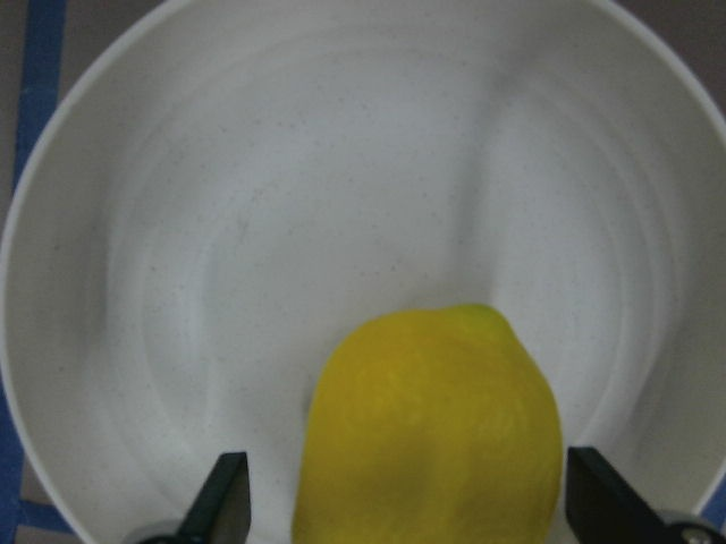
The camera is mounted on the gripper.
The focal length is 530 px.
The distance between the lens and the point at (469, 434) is 11 centimetres.
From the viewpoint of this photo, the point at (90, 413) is 15 centimetres away.
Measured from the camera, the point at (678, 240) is 14 centimetres away.
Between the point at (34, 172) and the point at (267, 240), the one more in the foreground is the point at (34, 172).
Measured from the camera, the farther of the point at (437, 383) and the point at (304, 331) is the point at (304, 331).
